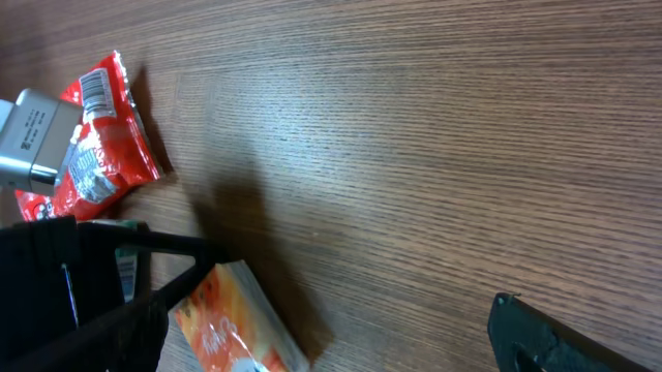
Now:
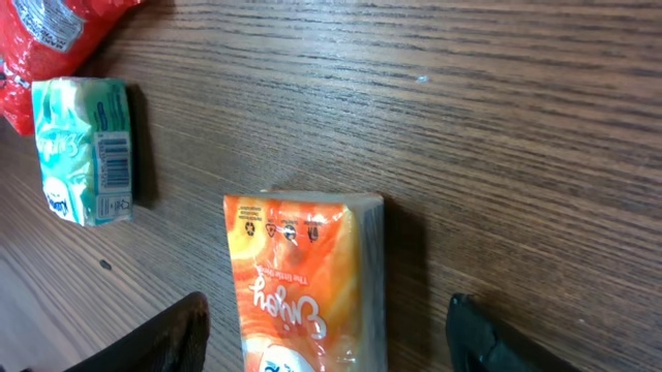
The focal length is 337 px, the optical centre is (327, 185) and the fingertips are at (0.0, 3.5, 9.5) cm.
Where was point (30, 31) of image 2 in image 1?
[80, 193]
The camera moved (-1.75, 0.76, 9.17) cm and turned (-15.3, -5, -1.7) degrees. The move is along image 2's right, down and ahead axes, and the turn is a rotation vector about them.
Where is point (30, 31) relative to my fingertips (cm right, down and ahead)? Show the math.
Same point in image 1: (80, 193)
Lens distortion: small
With the camera's turn undone = (80, 193) rotated by (15.3, 5, 1.7) degrees = (117, 97)
Shift in x = 117 - 30 = 87 px
Pixels from centre = 117 - 327 = -210 px
Depth = (focal length * move right - pixels from centre * move ahead) / shift = (337 * (-1.75) - (-210) * 9.17) / 87 = (-589.75 - (-1925.7)) / 87 = 1335.95 / 87 = 15.4 cm
Right of the camera = (x - centre x) * depth / focal length = (30 - 327) * 15.4 / 337 = -13.6 cm
Down from the camera = (y - centre y) * depth / focal length = (31 - 185) * 15.4 / 337 = -7.0 cm
Offset = (right, down, depth) - fingertips = (-13.6, -7.0, 15.4) - (0.0, 3.5, 9.5) = (-13.6, -10.5, 5.9) cm
Between the fingers? no
